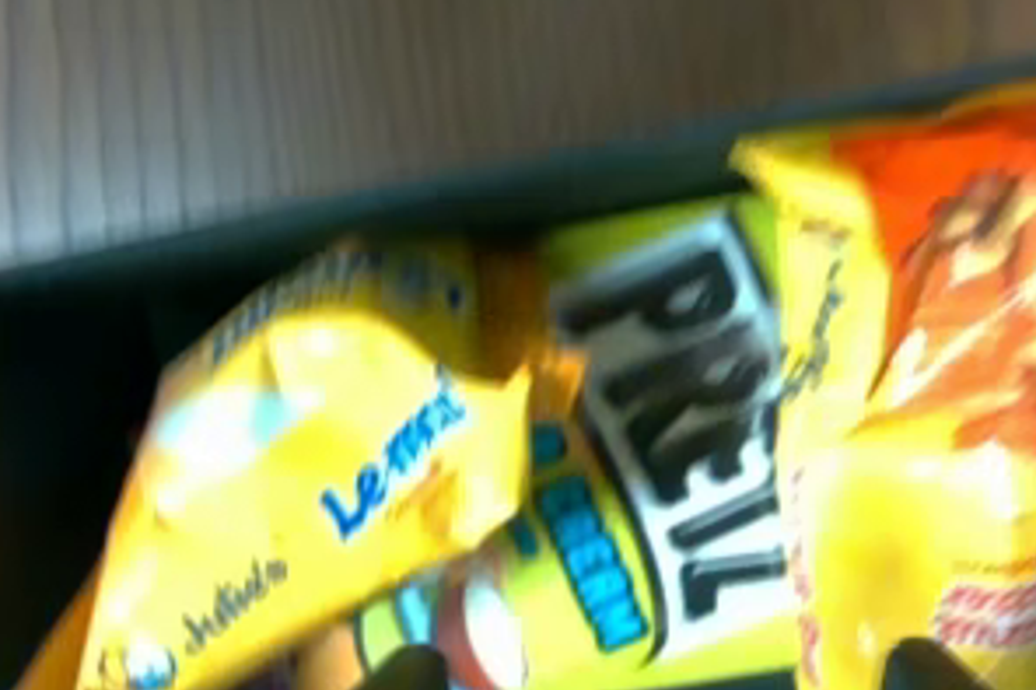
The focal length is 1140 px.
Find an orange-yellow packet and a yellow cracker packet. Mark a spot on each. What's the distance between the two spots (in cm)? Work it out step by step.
Orange-yellow packet: at (960, 211), depth ≈ 14.7 cm
Yellow cracker packet: at (330, 460), depth ≈ 13.9 cm
Difference across the image ≈ 8.5 cm
Depth difference = 14.7 − 13.9 = 0.8 cm
Total distance = √(difference across the image² + depth difference²) = √(8.5² + 0.8²) = 8.5 cm
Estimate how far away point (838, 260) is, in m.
0.155
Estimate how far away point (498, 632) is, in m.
0.180
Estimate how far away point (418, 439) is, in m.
0.140
